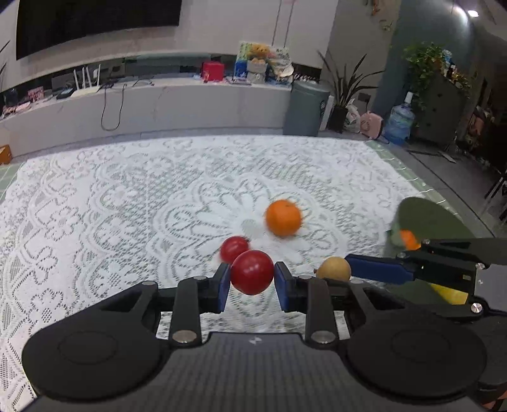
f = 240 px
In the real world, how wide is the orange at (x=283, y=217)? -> 4.6cm.
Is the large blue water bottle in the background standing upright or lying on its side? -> The large blue water bottle is standing upright.
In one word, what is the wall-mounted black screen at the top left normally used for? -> Viewing
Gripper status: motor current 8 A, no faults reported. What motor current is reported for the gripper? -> The reported motor current is 8 A.
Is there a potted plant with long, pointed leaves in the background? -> Yes, there is a potted plant with long, pointed leaves in the background.
